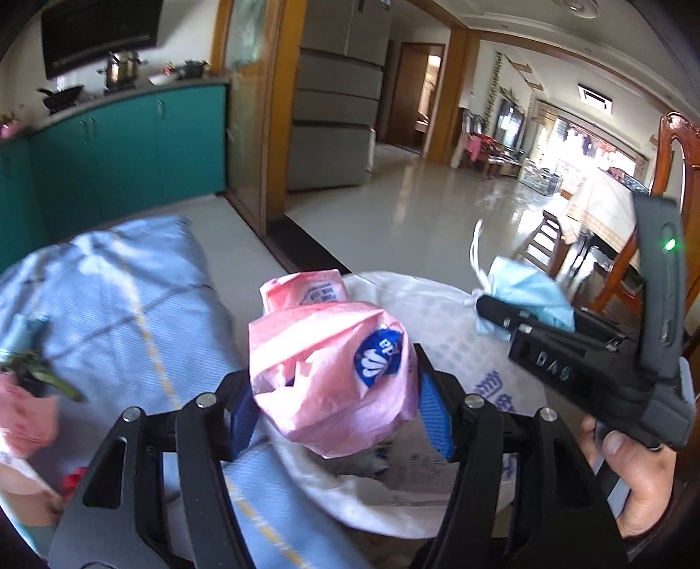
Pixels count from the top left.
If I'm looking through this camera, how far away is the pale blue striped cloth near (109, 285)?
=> Approximately 21.6 cm.
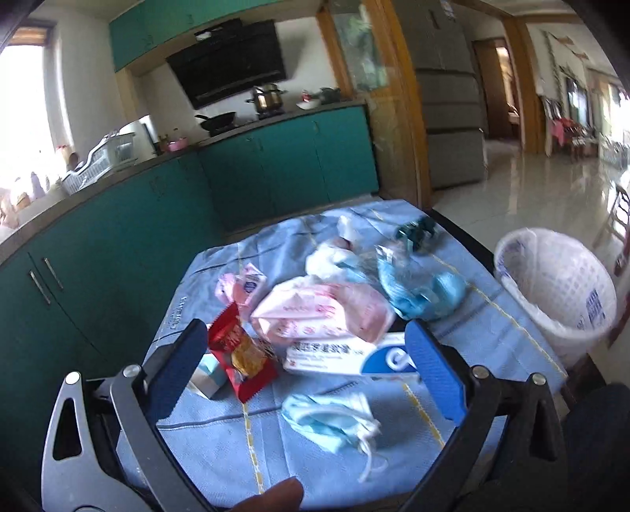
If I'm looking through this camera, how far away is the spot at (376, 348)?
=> Approximately 19.8 cm.
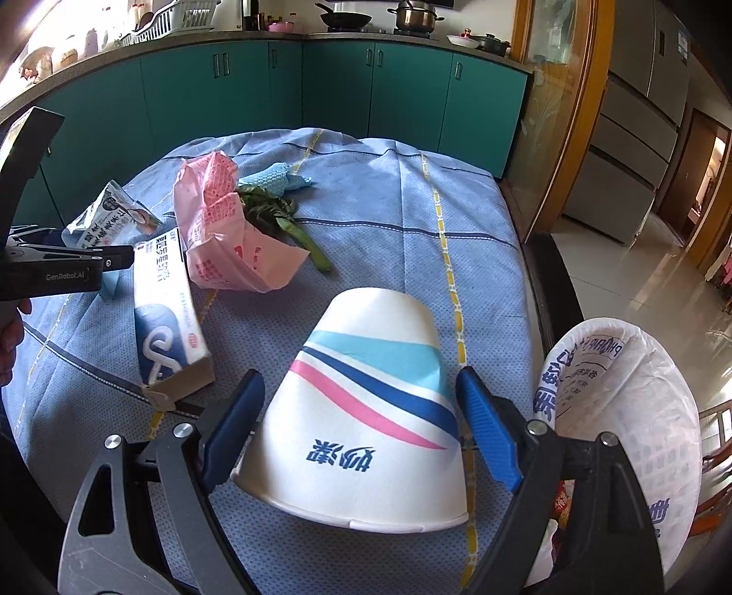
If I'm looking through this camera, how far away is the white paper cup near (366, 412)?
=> Approximately 8.4 cm.
